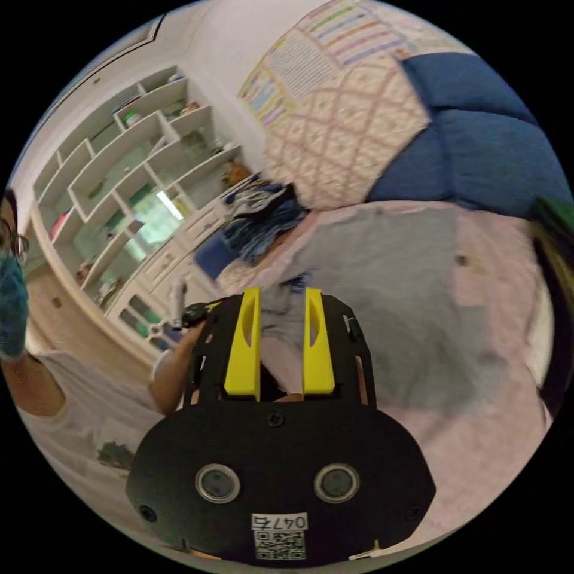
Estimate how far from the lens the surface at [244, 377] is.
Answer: 6.4cm
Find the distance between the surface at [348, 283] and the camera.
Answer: 37.7cm
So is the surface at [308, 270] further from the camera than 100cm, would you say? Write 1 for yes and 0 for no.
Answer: 0
